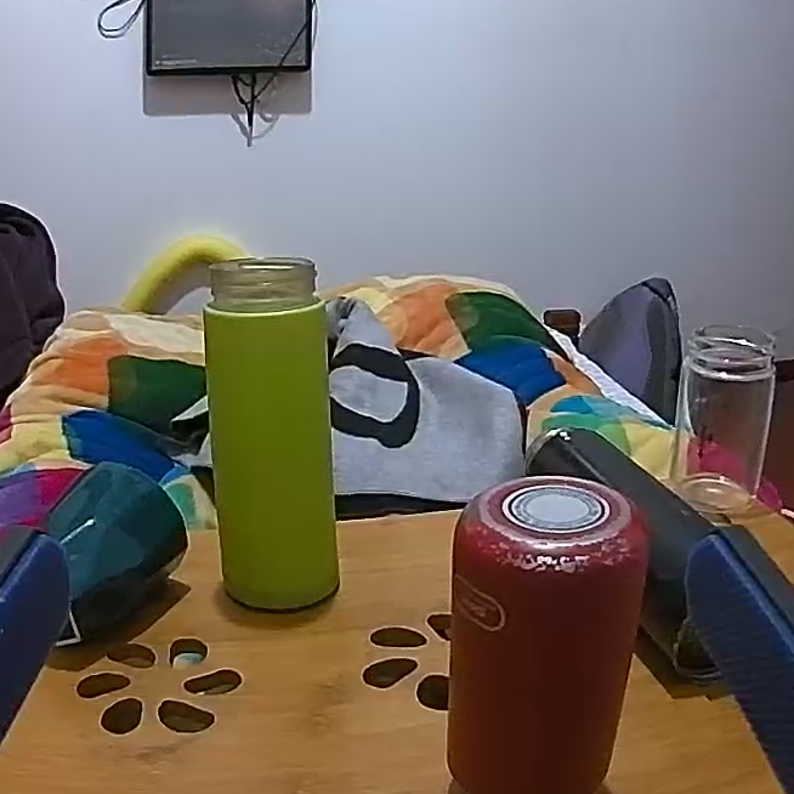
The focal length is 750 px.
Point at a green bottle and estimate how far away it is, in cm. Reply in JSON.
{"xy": [261, 317], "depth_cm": 34.6}
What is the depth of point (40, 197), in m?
1.752
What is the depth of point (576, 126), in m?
1.989
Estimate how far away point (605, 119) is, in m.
2.001
